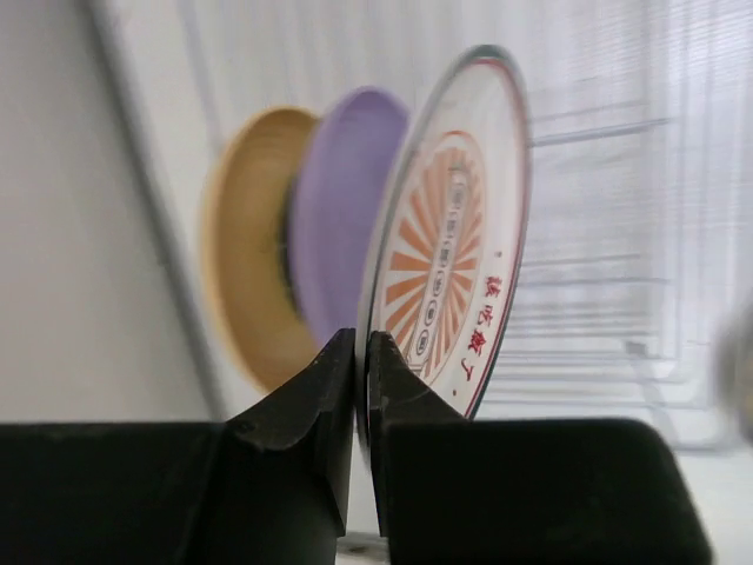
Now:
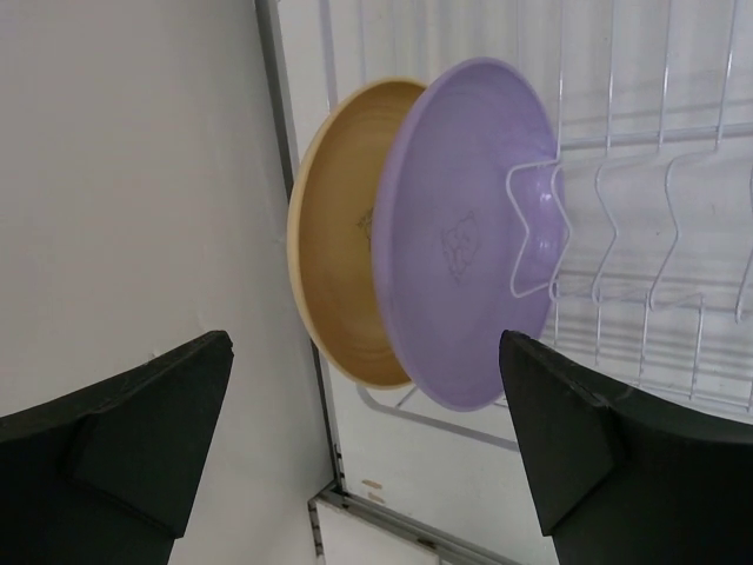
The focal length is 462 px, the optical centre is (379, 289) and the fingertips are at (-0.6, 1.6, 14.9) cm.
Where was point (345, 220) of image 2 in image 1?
[250, 247]
